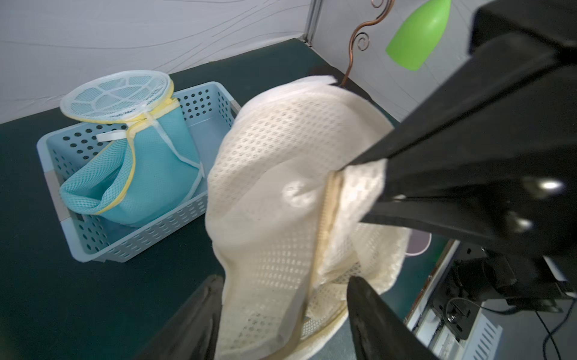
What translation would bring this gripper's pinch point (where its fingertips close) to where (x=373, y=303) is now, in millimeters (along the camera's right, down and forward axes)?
(33, -6, -21)

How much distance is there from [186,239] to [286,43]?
66.0 cm

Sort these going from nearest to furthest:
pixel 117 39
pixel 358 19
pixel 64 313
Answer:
pixel 64 313, pixel 117 39, pixel 358 19

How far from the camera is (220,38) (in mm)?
570

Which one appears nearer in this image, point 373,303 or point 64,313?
point 373,303

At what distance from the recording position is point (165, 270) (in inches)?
12.42

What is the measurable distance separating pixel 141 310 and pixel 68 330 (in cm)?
8.4

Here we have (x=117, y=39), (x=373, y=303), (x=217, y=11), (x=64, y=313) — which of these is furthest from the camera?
(x=217, y=11)

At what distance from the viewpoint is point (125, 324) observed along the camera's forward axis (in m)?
0.277

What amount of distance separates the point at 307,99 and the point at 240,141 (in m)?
0.045

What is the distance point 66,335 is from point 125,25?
0.516 m

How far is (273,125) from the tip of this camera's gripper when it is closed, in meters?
0.081

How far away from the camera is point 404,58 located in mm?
406

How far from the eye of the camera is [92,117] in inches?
11.97

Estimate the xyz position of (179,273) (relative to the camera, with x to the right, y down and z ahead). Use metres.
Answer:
(-0.165, 0.146, 0.317)

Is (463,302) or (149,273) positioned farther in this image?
(463,302)

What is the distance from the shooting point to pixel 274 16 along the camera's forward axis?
2.061ft

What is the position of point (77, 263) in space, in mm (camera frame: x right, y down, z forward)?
(-307, 124, 300)

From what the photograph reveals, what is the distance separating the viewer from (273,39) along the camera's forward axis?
0.687m

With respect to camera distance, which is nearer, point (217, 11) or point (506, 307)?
point (506, 307)

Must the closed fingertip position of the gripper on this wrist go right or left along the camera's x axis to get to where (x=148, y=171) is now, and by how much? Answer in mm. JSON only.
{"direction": "left", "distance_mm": 210}

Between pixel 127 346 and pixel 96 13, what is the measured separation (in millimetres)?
535

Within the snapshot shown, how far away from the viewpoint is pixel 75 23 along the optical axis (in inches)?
14.75

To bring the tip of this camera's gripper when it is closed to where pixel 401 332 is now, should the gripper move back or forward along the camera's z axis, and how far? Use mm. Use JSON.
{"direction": "back", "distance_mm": 33}

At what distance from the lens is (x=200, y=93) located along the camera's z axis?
41.5cm

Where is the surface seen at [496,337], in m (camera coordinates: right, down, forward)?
(0.369, 0.266, 0.352)

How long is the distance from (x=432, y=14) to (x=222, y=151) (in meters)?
0.463
